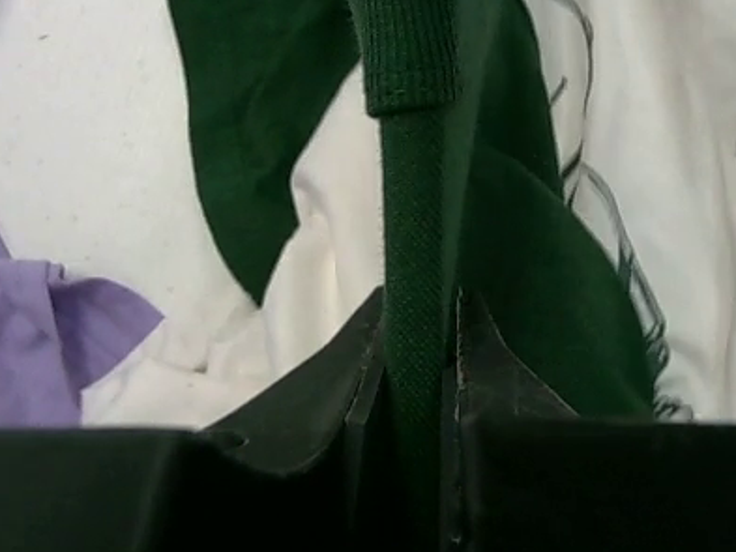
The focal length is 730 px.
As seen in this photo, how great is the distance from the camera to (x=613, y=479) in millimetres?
33

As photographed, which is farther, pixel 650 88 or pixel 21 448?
pixel 650 88

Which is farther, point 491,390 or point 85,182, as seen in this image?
point 85,182

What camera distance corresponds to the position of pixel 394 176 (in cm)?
9.8

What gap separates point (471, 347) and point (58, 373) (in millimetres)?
293

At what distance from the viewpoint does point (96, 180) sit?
367mm

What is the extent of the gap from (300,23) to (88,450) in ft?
1.054

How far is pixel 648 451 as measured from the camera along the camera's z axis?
3.3cm

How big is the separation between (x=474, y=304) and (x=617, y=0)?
8.22 inches

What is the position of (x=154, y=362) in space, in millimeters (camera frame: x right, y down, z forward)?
(-90, 36, 326)

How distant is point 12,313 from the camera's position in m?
0.363

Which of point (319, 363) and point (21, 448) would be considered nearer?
point (21, 448)

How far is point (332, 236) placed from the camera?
283 mm

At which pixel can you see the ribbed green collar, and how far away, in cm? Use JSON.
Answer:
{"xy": [412, 161], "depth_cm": 9.7}

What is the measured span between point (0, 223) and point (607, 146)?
29.3cm

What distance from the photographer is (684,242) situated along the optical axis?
0.907 feet

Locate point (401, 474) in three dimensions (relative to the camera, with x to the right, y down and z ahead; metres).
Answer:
(0.005, 0.027, 0.103)

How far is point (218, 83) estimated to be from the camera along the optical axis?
1.150 feet
